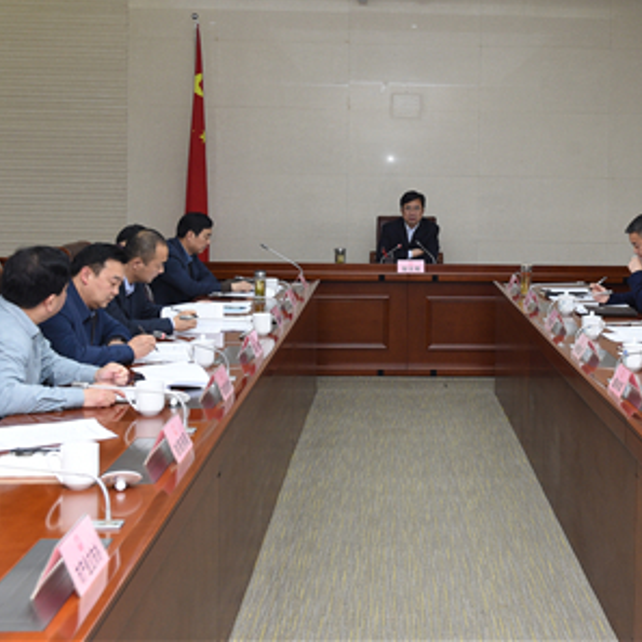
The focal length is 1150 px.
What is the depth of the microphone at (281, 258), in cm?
783.6
